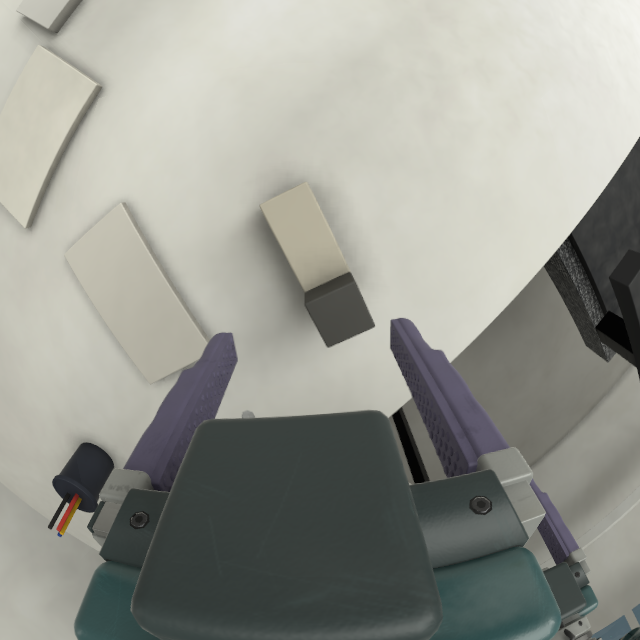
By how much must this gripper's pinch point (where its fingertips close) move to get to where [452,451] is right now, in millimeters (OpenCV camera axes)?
(42, 27, -85)

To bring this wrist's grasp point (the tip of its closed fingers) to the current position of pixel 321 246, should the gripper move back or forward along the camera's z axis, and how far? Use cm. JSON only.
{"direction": "forward", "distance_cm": 13.6}

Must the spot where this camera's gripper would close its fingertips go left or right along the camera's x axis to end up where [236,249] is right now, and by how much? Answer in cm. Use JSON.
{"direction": "left", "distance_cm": 9.1}

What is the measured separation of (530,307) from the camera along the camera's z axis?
125.7 centimetres

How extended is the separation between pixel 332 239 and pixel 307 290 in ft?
0.183

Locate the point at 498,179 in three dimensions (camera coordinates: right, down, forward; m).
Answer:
(0.218, -0.172, 0.334)

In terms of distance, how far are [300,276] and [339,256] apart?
0.042 metres

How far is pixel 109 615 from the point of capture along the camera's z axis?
0.030 meters

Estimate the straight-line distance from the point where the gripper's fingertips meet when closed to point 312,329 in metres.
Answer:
0.235

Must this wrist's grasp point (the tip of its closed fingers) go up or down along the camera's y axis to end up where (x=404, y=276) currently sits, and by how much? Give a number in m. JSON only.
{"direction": "up", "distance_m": 0.062}

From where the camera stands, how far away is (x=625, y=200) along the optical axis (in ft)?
1.423

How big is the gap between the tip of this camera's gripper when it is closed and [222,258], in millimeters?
238

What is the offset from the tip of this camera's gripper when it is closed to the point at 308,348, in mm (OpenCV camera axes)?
(-11, 26, 246)

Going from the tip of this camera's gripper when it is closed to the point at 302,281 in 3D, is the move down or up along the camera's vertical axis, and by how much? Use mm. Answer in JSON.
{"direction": "up", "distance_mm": 48}

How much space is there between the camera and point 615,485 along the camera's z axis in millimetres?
1136

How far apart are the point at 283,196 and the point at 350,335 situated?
14.3cm

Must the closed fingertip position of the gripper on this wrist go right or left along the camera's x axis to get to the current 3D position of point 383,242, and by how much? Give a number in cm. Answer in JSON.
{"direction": "right", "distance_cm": 7.7}

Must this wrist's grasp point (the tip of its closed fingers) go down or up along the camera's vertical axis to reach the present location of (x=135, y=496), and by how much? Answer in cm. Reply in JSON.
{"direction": "down", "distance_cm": 2.8}

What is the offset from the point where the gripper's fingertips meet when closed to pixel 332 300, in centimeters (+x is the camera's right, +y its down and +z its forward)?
(1.5, -2.8, 12.0)

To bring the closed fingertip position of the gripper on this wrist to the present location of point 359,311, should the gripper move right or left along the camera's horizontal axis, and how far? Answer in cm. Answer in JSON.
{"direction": "right", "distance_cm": 4.0}
